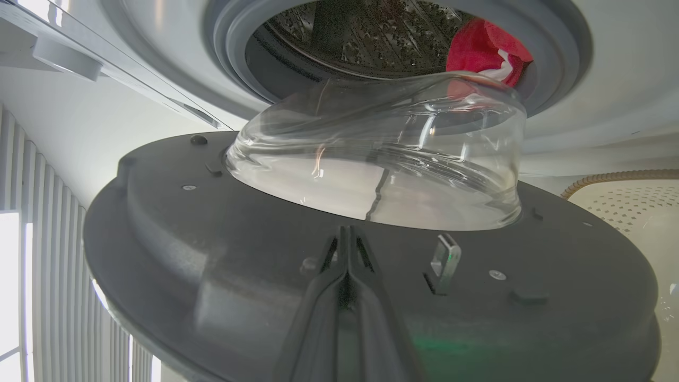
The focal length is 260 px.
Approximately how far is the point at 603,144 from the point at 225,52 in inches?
15.41

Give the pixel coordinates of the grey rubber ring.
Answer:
(228, 37)

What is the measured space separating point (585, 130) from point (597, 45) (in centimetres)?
15.6

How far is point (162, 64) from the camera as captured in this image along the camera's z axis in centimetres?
24.6

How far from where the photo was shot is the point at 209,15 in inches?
6.48

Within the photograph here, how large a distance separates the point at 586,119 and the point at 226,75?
34.4 centimetres

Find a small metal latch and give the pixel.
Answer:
(445,257)

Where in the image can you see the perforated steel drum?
(371, 37)

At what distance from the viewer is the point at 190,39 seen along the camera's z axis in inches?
7.80

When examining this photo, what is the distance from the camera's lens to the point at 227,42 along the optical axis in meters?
0.196

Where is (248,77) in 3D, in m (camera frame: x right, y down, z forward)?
(-0.090, -0.113, 0.257)

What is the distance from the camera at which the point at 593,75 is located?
15.8 cm

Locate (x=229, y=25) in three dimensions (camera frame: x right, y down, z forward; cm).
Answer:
(-7.4, -11.4, 17.4)

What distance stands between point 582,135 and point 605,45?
17.1 centimetres

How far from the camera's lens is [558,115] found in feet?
0.761

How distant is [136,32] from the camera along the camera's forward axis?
0.606ft

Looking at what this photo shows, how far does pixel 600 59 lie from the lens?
0.462 ft
